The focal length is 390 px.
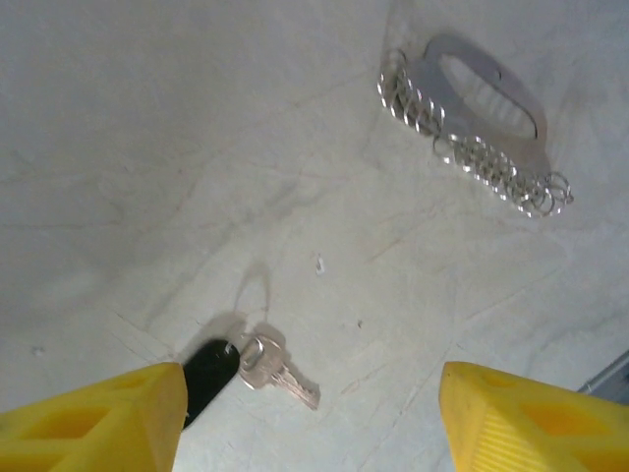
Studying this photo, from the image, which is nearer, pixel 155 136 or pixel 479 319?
pixel 155 136

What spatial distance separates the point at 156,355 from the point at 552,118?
1.095ft

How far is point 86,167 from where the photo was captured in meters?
0.175

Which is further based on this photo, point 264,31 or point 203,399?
point 264,31

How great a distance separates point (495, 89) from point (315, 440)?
10.59 inches

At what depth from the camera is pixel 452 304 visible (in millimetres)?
252

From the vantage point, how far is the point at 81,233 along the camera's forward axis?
17.2cm

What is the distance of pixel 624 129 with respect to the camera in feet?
1.140

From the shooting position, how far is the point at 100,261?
0.175 m

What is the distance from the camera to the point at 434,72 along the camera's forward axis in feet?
0.860

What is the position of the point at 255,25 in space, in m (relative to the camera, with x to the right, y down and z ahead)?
(-0.030, -0.118, 0.213)

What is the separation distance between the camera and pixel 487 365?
261 mm

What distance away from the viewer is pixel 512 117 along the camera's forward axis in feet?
0.949

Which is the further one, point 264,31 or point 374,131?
point 374,131

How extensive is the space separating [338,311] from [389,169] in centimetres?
9.3

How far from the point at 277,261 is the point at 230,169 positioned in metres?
0.054

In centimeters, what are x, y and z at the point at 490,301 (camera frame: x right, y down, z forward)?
(12.6, 4.4, 26.6)
